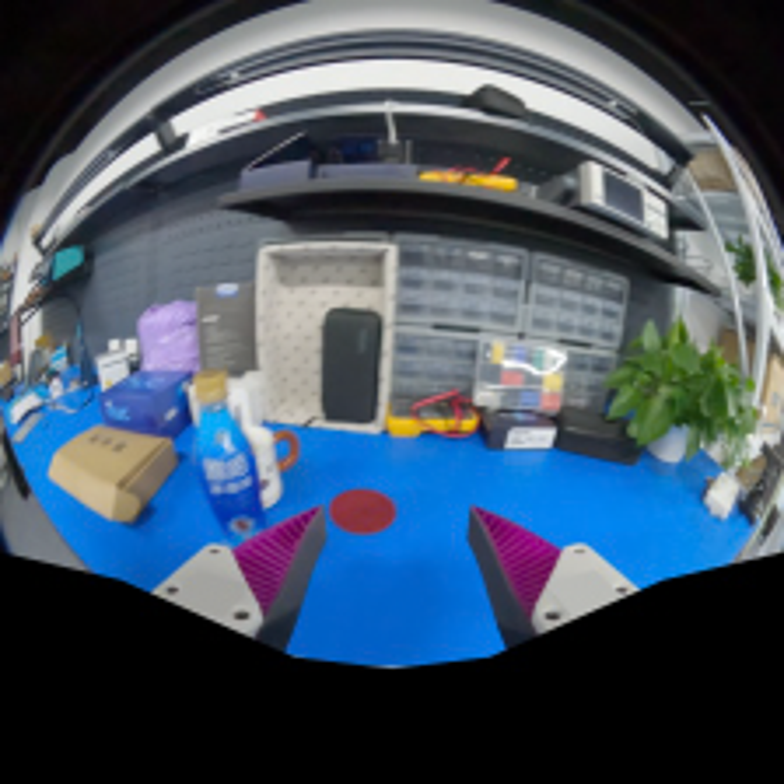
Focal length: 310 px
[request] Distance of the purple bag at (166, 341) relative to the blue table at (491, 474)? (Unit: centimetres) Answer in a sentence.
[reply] The purple bag lies at a distance from the blue table of about 74.1 cm.
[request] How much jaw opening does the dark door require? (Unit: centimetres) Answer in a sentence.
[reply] The real-world width of the dark door is close to 9.6 cm.
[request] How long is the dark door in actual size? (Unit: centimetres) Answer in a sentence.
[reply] Along its longest axis, the dark door measures 21.1 cm.
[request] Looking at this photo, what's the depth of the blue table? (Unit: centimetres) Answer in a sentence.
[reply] Along the camera's viewing axis, the blue table is 48.1 cm out.
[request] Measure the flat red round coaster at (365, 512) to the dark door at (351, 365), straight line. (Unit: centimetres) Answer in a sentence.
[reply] distance from the flat red round coaster to the dark door is roughly 26.4 cm
